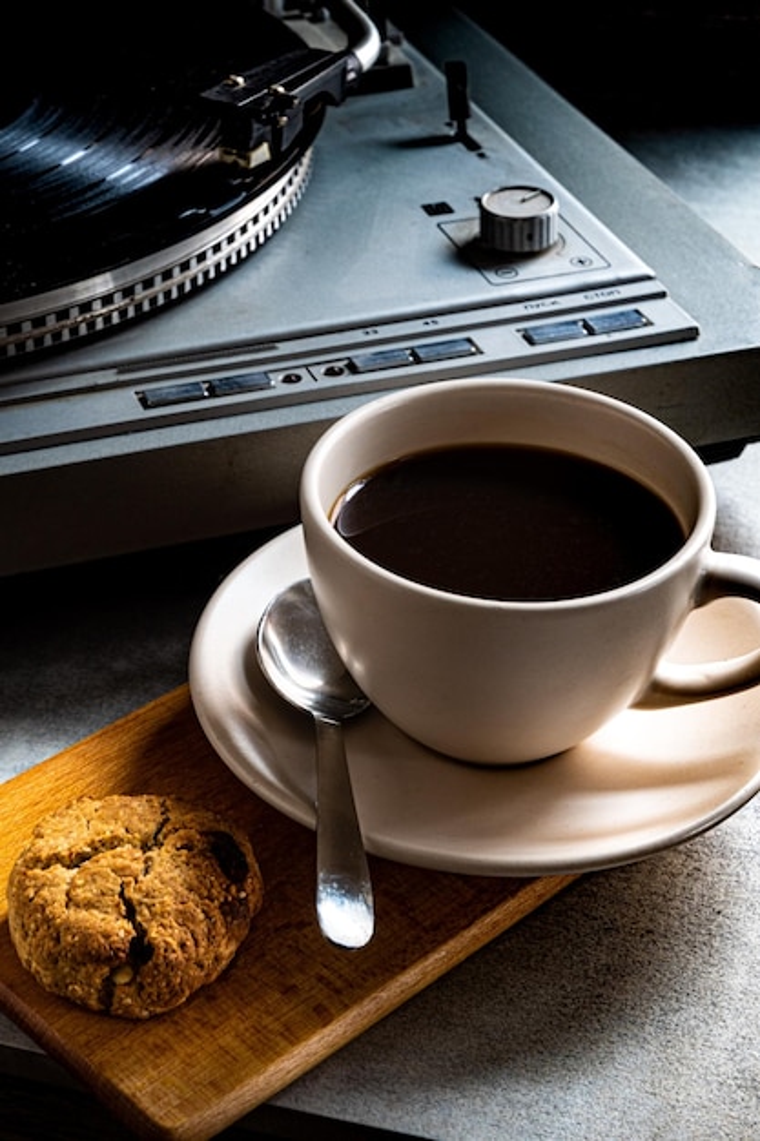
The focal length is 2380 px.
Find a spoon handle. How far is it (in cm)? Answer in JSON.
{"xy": [339, 846], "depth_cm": 58.1}
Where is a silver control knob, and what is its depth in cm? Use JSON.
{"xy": [520, 219], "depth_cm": 76.3}
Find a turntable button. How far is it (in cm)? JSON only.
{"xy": [172, 394], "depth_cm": 70.2}
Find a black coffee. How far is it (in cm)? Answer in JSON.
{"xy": [509, 522], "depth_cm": 61.2}
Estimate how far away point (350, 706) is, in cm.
62.2
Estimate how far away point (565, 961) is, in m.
0.607
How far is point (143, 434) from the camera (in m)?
0.688
